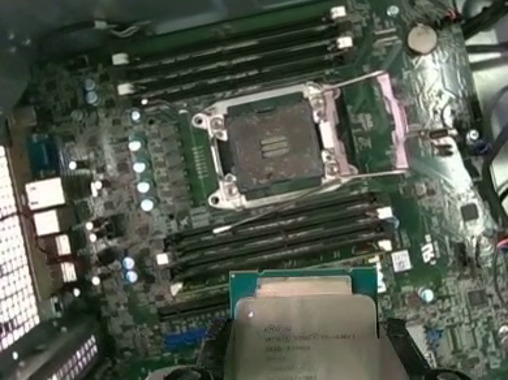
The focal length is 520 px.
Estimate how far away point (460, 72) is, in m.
0.357
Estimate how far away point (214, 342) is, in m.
0.139
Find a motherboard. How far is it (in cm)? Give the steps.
Position in the image: (302, 137)
Edge pixels: (82, 244), (474, 188)
Span in pixels = √((474 - 82)² + (244 - 188)²) = 396 px
True span ≈ 27.3 cm
Depth = focal length × true span / span in pixels = 520 × 27.3 / 396 = 35.8 cm
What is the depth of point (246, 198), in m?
0.354
